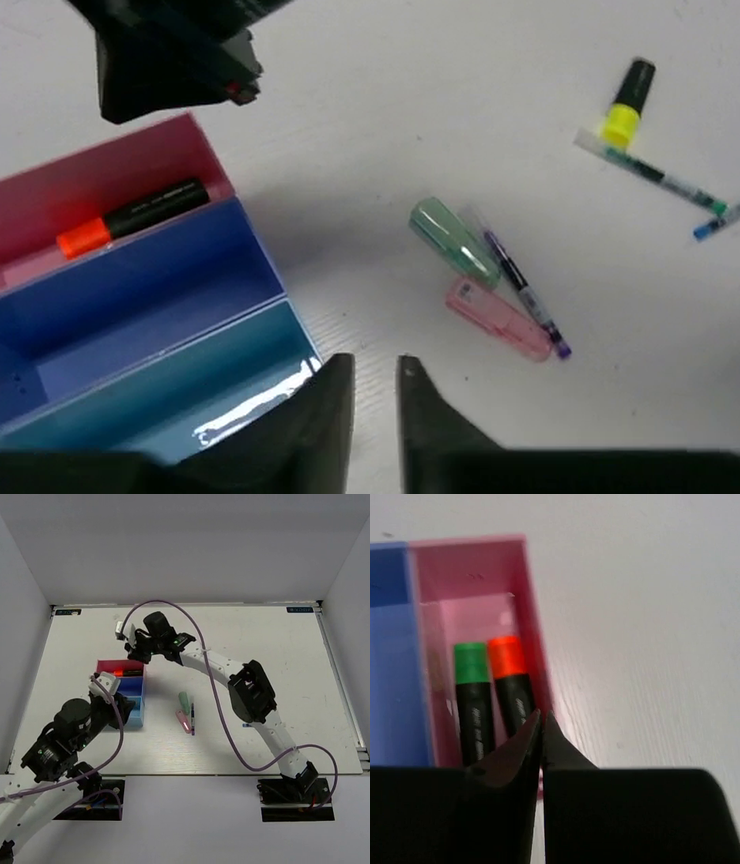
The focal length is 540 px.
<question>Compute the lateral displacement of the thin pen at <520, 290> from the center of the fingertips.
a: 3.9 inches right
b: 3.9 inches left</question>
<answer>a</answer>
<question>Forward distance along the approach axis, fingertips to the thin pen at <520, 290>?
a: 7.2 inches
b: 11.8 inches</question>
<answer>a</answer>
